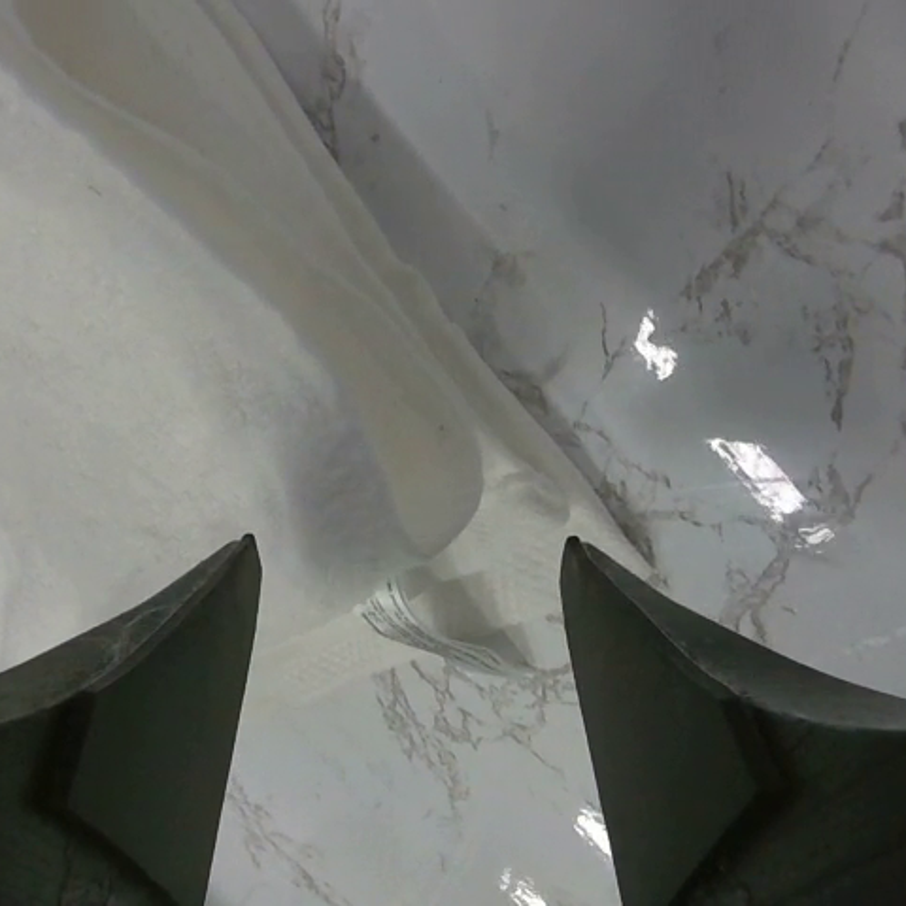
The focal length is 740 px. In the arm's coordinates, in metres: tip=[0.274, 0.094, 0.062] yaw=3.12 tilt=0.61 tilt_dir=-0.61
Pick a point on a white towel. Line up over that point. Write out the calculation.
White towel: at (63, 378)
Where the gripper would land: (441, 522)
Offset right in the image ≈ -0.127 m
Offset up in the image ≈ 0.003 m
Image right, in the arm's axes = (cos(yaw), sin(yaw)) = (cos(3.12), sin(3.12)) = (-1.000, 0.022)
Image up, in the arm's axes = (-sin(yaw), cos(yaw)) = (-0.022, -1.000)
Move = offset right × image right + offset up × image up = -0.127 × (-1.000, 0.022) + 0.003 × (-0.022, -1.000) = (0.127, -0.006) m
New position = tip + move = (0.274, 0.094) + (0.127, -0.006) = (0.401, 0.088) m
Length of the move = √(0.127² + (-0.006)²) = 0.127 m
Lined up before the move (within 0.02 m)? 0.127 ≥ 0.02, so no
